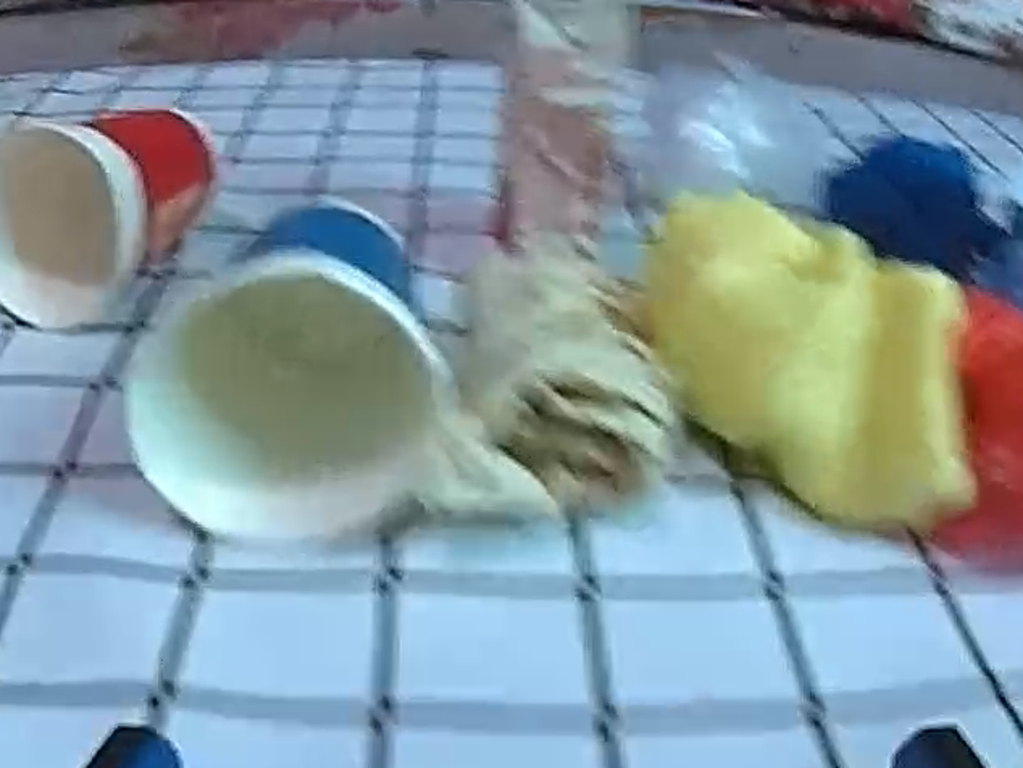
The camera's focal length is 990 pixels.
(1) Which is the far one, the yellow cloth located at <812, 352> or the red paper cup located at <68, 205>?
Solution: the red paper cup
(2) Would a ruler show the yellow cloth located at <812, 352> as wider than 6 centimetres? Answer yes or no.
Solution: yes
